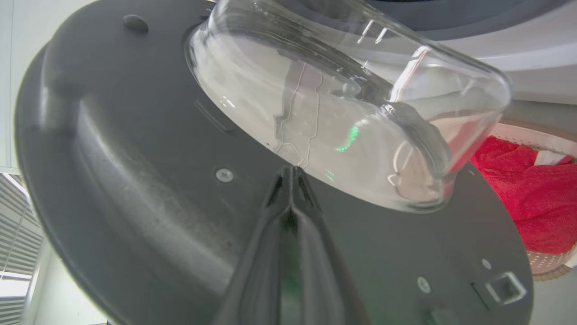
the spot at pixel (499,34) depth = 24.6 cm
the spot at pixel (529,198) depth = 37.9 cm
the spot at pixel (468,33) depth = 26.2 cm
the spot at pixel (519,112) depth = 37.0 cm
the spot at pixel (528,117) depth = 35.7 cm
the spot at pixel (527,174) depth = 38.9 cm
